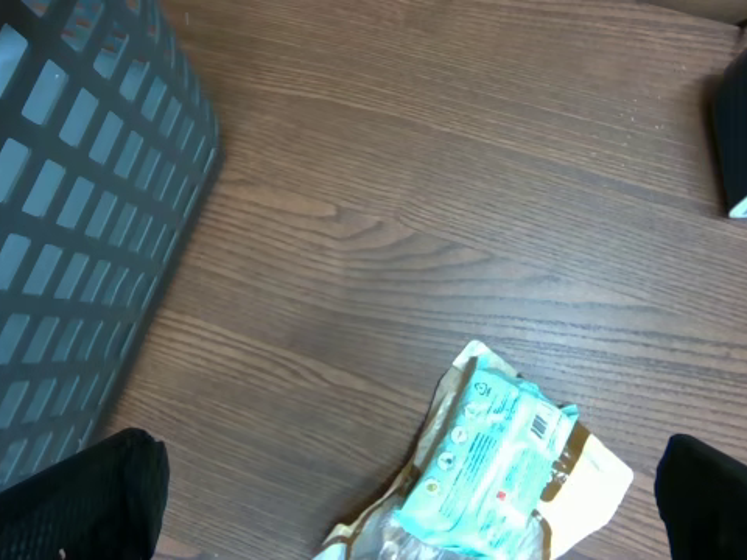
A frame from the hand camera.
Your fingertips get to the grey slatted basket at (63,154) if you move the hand one hundred fifty-seven millimetres left, twenty-three millimetres up and one hundred sixty-three millimetres forward.
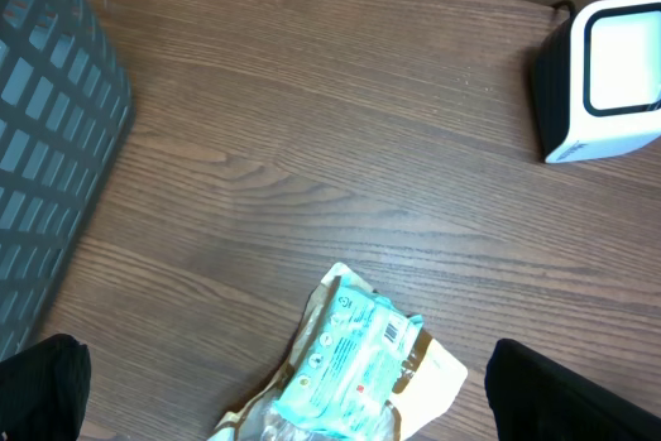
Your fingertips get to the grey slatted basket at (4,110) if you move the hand one hundred fifty-six millimetres left, twenty-four millimetres up and one hundred sixty-three millimetres forward.
